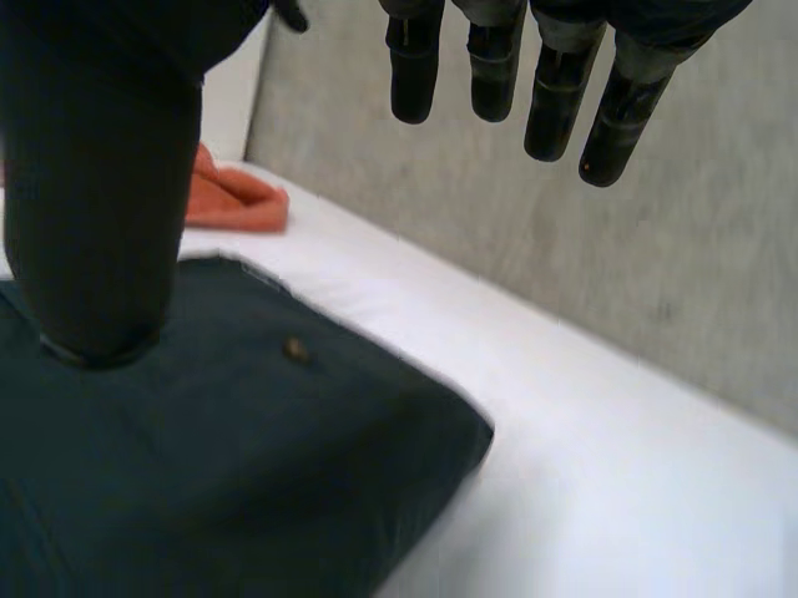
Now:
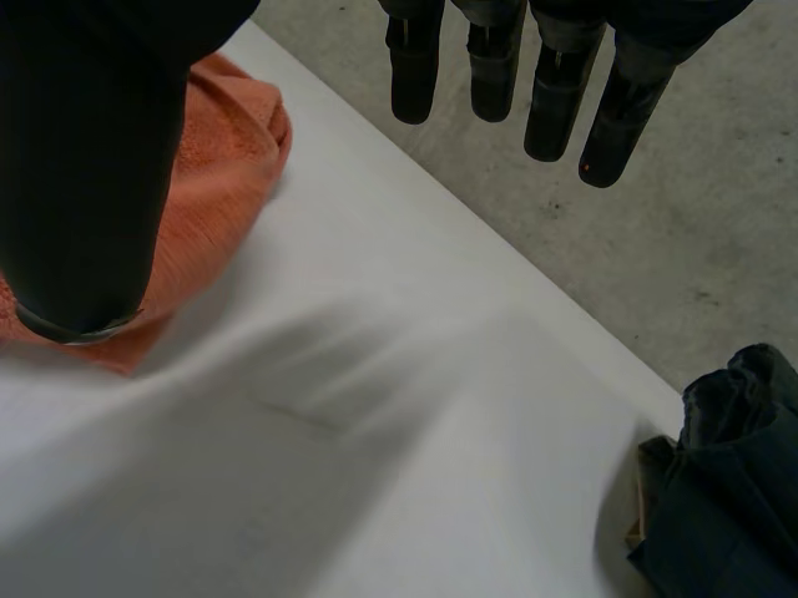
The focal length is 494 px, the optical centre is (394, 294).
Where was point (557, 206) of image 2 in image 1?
[668, 305]
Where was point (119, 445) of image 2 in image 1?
out of view
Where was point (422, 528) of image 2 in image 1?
out of view
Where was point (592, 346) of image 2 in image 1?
[768, 466]
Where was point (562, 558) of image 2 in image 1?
out of view
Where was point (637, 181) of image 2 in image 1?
[755, 265]
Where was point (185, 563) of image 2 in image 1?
out of view
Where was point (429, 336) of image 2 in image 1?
[585, 527]
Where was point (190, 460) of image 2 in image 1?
out of view
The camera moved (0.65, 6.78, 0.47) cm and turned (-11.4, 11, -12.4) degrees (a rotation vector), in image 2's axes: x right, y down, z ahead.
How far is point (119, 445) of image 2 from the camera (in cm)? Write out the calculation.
Match in image 1: out of view, so can't triangulate
Depth by eye ≈ 16.1 cm
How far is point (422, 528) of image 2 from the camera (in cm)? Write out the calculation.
Match in image 1: out of view, so can't triangulate
Depth by eye ≈ 21.0 cm
